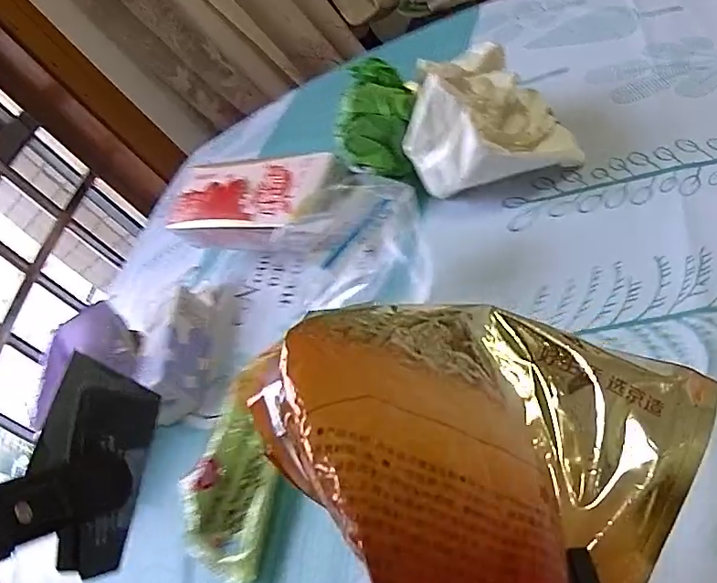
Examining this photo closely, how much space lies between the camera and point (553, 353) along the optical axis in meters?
0.13

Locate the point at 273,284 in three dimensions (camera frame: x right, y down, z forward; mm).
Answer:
(-56, -6, 365)

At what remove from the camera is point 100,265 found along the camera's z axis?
3.090 ft

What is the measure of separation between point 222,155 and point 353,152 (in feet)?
1.25

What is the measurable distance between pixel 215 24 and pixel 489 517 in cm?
106.5

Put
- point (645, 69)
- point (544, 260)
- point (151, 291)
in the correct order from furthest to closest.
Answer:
point (151, 291) > point (645, 69) > point (544, 260)

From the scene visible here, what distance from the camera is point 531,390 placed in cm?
12.0

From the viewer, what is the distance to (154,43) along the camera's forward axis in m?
0.93

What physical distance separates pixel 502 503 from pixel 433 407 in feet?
0.07

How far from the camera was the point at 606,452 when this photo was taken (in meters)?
0.11

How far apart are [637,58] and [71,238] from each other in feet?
2.96

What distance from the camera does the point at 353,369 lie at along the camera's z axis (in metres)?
0.10

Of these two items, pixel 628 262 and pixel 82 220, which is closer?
pixel 628 262

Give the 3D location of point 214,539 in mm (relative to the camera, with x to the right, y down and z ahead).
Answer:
(-72, 111, 239)

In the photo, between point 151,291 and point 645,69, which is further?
point 151,291

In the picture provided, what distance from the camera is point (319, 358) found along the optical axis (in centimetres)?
10.7

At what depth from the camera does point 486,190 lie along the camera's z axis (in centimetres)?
29.2

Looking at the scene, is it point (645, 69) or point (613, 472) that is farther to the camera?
point (645, 69)

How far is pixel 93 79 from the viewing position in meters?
0.88

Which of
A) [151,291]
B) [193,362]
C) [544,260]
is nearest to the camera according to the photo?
[544,260]

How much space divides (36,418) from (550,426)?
0.36m

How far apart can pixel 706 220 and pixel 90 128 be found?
0.98 metres

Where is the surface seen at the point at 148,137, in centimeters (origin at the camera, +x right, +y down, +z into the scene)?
(-39.7, -29.7, 96.9)
